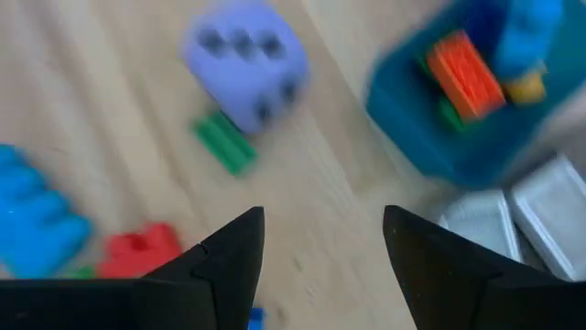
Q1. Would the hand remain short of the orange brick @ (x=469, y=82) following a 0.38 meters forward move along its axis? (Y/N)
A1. N

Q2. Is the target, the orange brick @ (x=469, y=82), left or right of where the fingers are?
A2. To bring the tool in line with the orange brick @ (x=469, y=82), nudge it right.

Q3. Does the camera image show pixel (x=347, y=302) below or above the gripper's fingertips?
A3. Pixel (x=347, y=302) appears below the gripper's fingertips in the camera image.

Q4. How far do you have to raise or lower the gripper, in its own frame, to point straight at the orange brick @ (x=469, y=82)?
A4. For the arm to point straight at the orange brick @ (x=469, y=82), its up/down shift in gripper coordinates is 0.034 meters up.

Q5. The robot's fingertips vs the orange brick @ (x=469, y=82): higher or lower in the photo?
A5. In the photo, the robot's fingertips appear lower than the orange brick @ (x=469, y=82).

